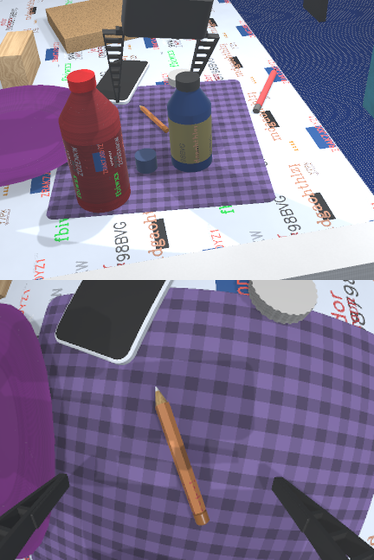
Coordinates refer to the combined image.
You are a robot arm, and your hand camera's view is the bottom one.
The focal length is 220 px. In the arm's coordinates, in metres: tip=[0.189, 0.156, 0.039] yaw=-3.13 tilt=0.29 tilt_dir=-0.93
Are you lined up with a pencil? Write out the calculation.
Pencil: pixel (180, 459)
Spot straight below the gripper: (179, 470)
Offset right in the image ~ 0.000 m
Offset up in the image ~ 0.006 m
Image right, in the arm's axes = (cos(yaw), sin(yaw)) = (cos(-3.13), sin(-3.13)) = (-1.000, -0.012)
Image up, in the arm's axes = (-sin(yaw), cos(yaw)) = (0.012, -1.000)
Move = offset right * image right + offset up * image up = 0.000 * (-1.000, -0.012) + 0.006 * (0.012, -1.000) = (0.000, -0.006) m
Target = tip + move = (0.189, 0.156) + (0.000, -0.006) = (0.189, 0.150) m
Length of the move = sqrt(0.000**2 + (-0.006)**2) = 0.006 m
Lined up (within 0.02 m)? 0.006 < 0.02, so yes
